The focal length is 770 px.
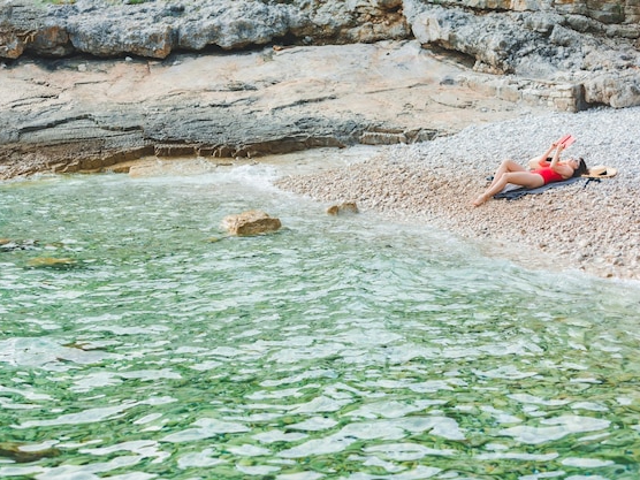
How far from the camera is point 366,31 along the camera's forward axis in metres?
19.5

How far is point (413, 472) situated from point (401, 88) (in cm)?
1327

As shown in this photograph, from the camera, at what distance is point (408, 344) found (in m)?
6.86

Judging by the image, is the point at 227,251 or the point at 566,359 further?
the point at 227,251

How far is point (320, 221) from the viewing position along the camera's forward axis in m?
11.6

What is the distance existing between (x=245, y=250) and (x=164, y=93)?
801 cm

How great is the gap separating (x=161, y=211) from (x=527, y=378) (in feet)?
24.8

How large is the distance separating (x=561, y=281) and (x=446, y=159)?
16.7 feet

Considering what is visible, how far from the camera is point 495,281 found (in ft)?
28.7

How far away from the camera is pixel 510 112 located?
50.8 ft

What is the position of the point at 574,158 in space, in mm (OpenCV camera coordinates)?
(4016, -1287, 12133)

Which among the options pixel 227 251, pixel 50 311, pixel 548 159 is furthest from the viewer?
pixel 548 159

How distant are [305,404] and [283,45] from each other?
15.2 m

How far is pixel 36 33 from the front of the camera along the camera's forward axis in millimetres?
18406

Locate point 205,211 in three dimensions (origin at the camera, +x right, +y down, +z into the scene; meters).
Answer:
(-1.82, -0.46, 12.23)

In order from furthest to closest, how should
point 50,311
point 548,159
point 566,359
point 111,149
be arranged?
point 111,149
point 548,159
point 50,311
point 566,359

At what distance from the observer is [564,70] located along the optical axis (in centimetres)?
1675

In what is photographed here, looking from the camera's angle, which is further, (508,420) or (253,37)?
(253,37)

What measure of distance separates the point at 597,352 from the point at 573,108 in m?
9.45

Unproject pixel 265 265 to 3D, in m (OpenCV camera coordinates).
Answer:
(-0.67, 0.31, 9.48)

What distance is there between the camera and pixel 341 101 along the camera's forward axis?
16391 mm

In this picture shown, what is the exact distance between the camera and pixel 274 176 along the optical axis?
1434cm

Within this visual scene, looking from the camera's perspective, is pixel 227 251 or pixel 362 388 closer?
pixel 362 388
